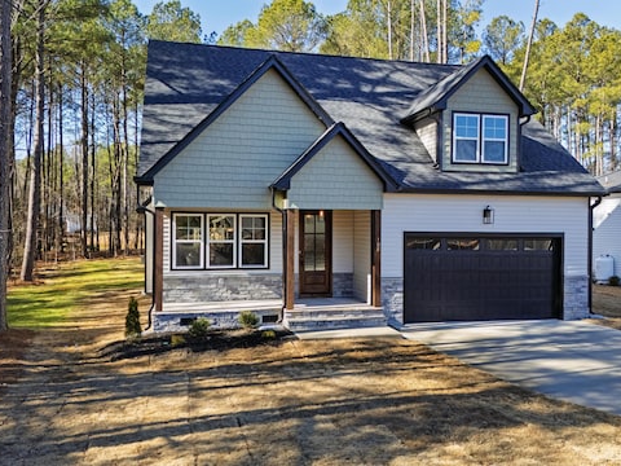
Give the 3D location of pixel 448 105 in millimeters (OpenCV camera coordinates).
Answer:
(3509, -3238, 12409)

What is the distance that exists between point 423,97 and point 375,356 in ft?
25.8

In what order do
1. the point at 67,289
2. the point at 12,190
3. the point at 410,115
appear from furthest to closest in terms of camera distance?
the point at 12,190 > the point at 67,289 > the point at 410,115

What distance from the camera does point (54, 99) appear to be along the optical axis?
31.7 metres

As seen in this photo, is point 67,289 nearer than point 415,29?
Yes

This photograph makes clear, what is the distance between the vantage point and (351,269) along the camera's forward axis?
13150mm

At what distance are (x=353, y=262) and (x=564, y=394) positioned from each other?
6810 mm

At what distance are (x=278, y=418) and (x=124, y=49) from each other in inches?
1179

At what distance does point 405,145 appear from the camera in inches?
521

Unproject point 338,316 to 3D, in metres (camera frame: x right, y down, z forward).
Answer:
(0.64, 1.89, 11.19)

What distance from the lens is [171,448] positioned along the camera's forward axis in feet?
17.6

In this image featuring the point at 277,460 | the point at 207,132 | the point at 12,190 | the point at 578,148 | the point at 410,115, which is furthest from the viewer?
the point at 578,148

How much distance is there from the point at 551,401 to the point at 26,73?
2577 centimetres

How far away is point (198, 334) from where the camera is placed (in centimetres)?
1037

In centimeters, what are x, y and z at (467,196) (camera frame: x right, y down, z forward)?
(390, -91, 1208)

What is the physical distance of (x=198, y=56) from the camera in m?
15.1

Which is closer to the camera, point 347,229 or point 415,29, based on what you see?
point 347,229

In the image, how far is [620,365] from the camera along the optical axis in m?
8.41

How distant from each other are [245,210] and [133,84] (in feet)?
75.7

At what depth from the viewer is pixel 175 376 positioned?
26.7ft

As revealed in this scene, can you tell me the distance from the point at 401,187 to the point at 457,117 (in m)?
2.72

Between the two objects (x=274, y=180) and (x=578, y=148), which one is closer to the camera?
(x=274, y=180)

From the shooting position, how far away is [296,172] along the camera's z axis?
10.8m
